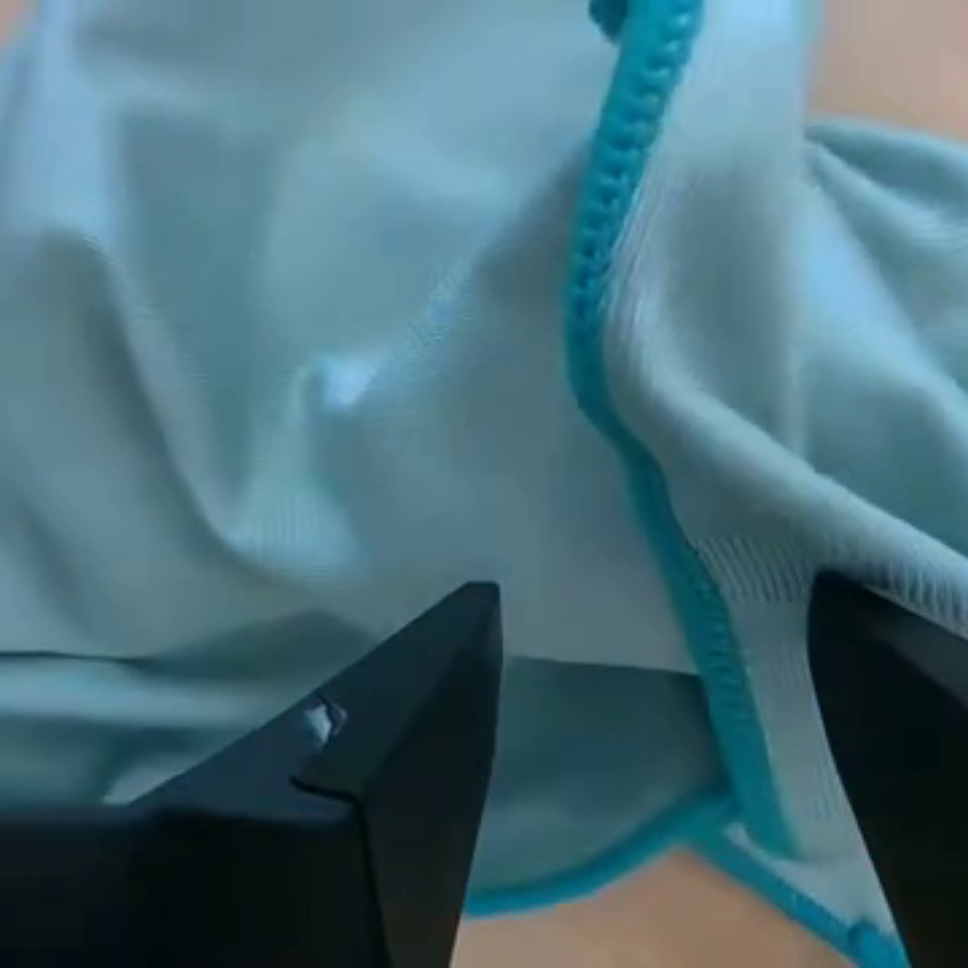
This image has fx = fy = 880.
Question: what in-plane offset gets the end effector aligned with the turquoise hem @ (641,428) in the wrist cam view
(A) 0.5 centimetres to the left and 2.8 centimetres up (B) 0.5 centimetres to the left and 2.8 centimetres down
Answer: A

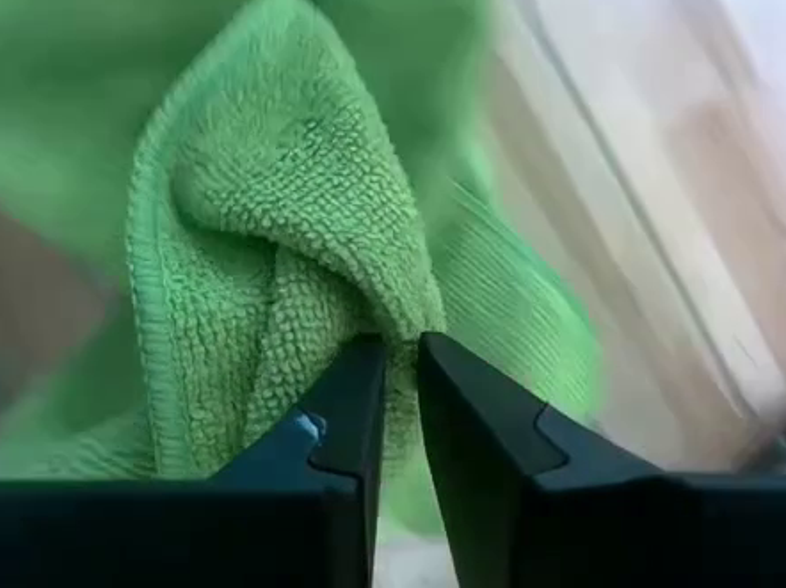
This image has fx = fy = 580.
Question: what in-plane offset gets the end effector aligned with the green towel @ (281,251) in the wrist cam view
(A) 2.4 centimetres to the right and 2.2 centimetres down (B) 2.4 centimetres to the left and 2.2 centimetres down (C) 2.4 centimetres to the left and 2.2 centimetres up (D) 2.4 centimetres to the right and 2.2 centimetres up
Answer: C

